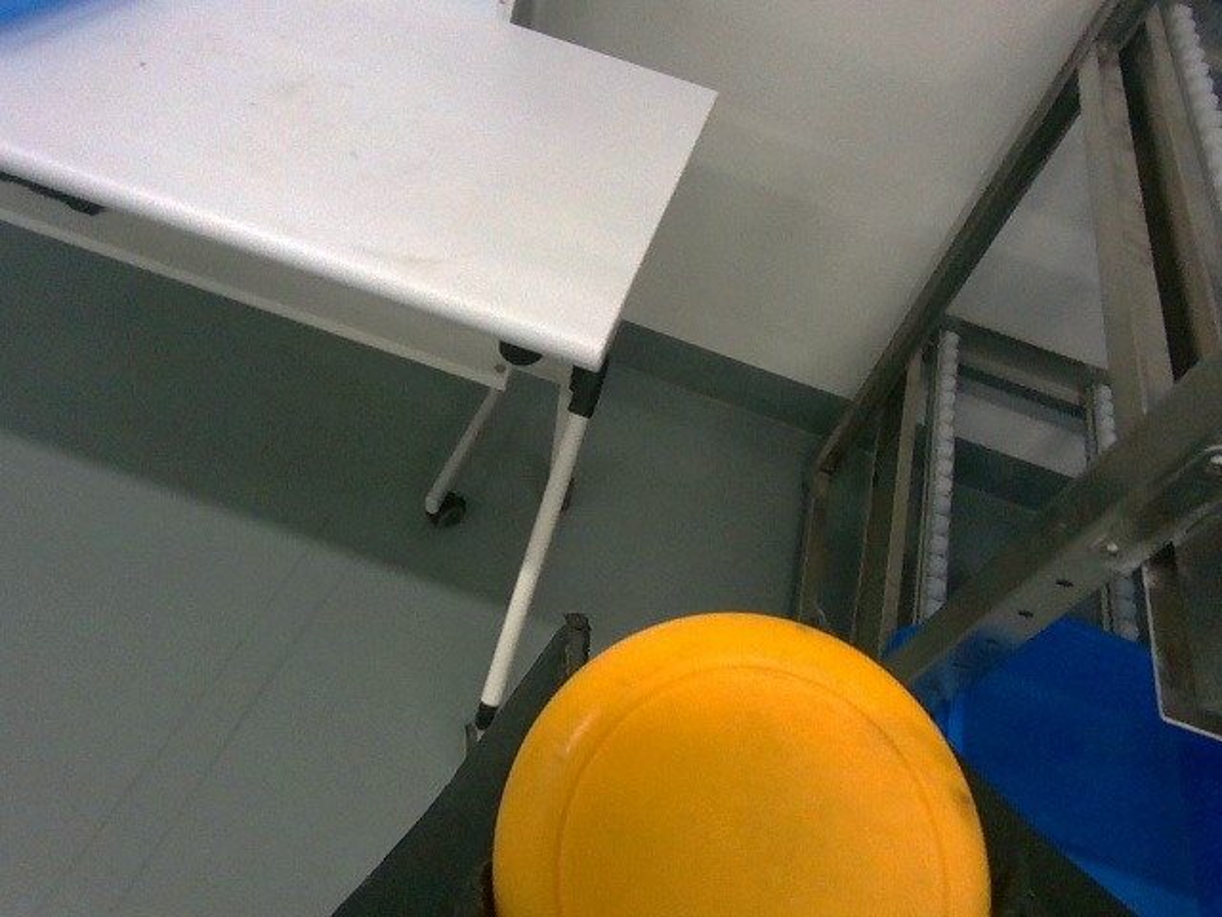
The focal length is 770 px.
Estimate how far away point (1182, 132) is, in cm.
71.6
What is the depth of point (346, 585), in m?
1.149
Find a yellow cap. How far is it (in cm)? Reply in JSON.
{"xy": [732, 765], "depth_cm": 6.4}
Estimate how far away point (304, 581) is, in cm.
113.8
